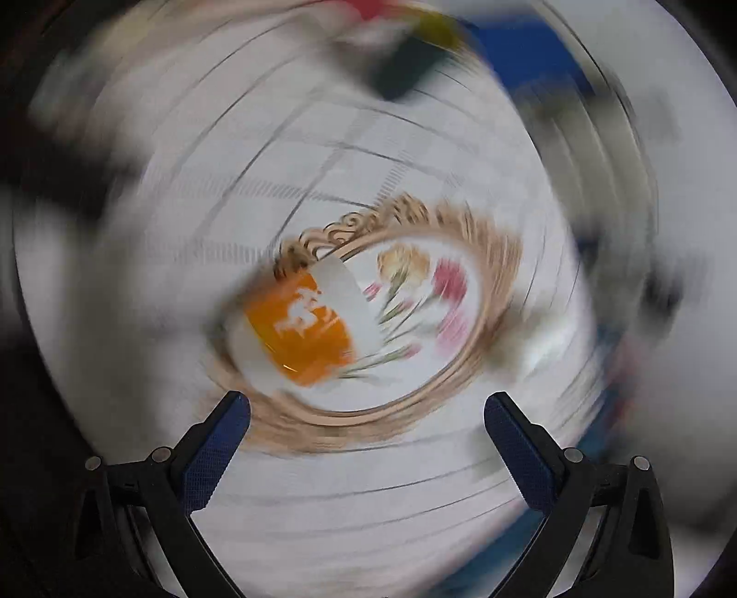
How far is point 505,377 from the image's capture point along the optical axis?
33.5 cm

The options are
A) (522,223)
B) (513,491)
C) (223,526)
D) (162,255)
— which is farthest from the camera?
(513,491)

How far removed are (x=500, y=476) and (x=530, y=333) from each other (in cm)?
26.1

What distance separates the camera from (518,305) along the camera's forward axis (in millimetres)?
329

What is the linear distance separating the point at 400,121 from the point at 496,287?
0.213 metres

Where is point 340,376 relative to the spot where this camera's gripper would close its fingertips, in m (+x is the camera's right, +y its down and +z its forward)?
(-0.025, 0.023, 0.120)

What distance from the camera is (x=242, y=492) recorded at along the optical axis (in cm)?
22.3

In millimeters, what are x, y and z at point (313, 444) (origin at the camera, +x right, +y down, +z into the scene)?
(-51, 129, 247)

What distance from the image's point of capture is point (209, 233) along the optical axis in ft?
0.630

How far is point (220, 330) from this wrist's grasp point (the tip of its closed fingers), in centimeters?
14.2

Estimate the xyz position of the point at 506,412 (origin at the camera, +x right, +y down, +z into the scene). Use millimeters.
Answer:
(53, 39, 94)

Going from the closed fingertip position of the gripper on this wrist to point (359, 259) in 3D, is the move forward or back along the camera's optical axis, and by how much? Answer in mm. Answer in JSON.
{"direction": "forward", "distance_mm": 113}

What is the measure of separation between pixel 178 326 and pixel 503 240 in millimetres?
347

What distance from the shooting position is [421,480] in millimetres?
308

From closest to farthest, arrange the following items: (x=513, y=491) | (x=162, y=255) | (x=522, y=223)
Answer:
(x=162, y=255) → (x=522, y=223) → (x=513, y=491)

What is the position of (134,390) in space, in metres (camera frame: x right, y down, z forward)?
(-0.202, 0.070, 0.177)

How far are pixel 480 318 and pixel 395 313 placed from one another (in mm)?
110

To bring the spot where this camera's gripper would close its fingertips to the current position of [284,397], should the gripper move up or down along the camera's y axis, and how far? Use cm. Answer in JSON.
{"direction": "down", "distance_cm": 4.0}

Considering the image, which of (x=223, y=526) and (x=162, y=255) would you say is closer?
(x=162, y=255)

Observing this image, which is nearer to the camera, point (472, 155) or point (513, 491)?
point (472, 155)

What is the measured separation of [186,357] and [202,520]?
199 millimetres

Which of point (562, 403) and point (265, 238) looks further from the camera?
point (562, 403)

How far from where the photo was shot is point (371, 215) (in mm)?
241

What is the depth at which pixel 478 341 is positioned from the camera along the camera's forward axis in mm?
307

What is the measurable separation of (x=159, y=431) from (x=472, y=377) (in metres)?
0.337

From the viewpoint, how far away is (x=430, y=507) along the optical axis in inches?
12.80

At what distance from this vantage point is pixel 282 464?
23.7cm
